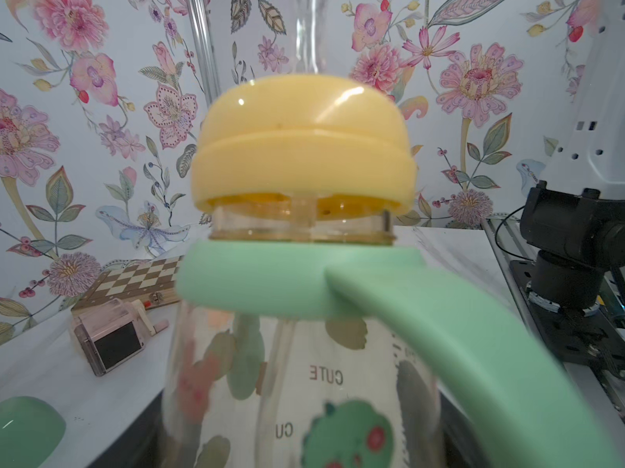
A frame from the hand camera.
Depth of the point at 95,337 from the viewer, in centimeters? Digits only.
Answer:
30.3
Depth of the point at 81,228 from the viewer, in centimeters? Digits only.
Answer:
52.2
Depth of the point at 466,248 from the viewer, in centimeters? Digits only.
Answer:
52.0
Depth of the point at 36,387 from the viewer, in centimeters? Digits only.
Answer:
31.3
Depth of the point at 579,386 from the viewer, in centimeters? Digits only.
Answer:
26.8
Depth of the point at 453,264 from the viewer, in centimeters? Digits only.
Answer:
47.2
